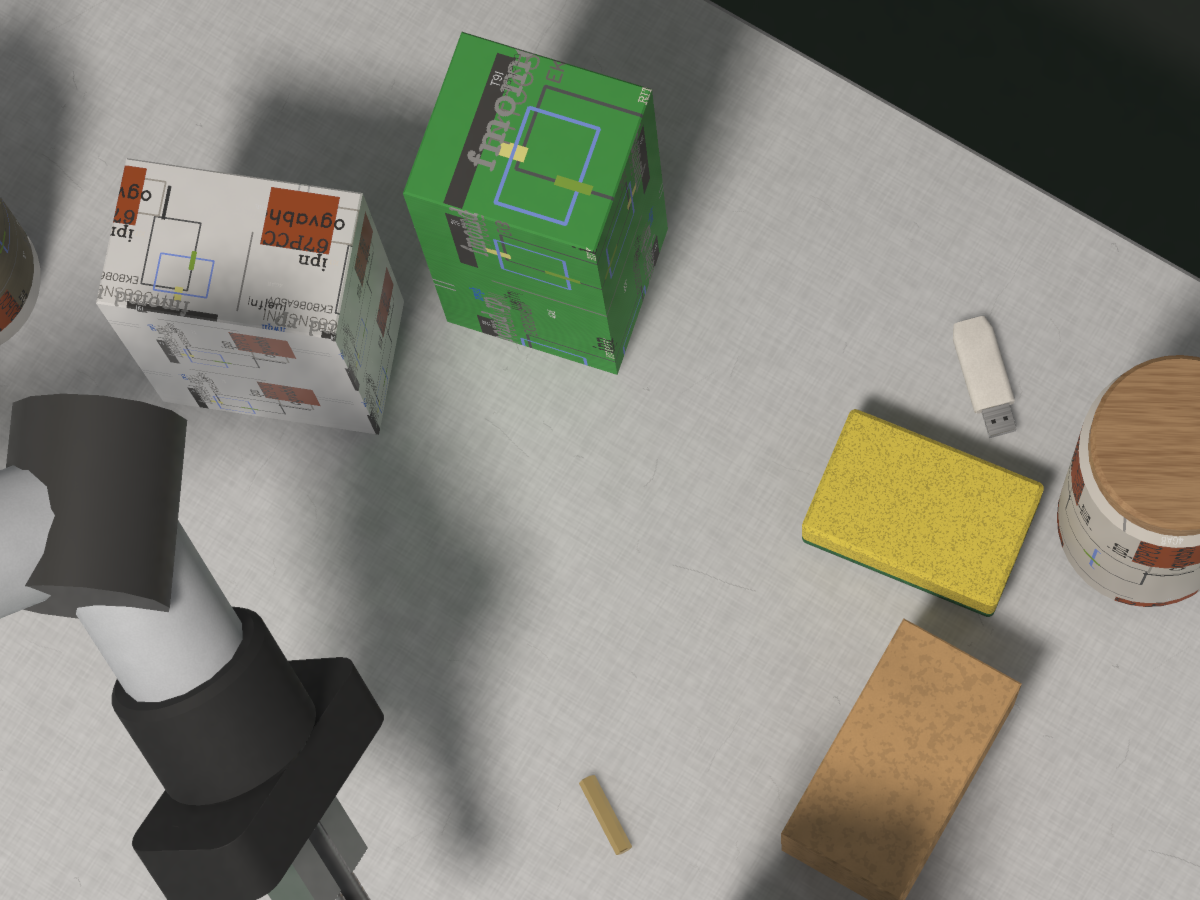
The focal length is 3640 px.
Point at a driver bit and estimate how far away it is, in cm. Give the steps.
Position in the image: (605, 814)
Opposite edges: (586, 777), (624, 852)
Apparent size = √((624 − 586)² + (852 − 777)²) = 84 px
Actual size ≈ 3.5 cm
Distance = focal length × actual size ÷ apparent size = 3640 × 3.5 ÷ 84 = 151.7 cm
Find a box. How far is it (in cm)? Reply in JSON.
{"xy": [252, 295], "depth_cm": 141.9}
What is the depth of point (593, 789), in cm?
152.0
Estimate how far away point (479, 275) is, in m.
1.480
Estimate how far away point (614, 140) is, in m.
1.396
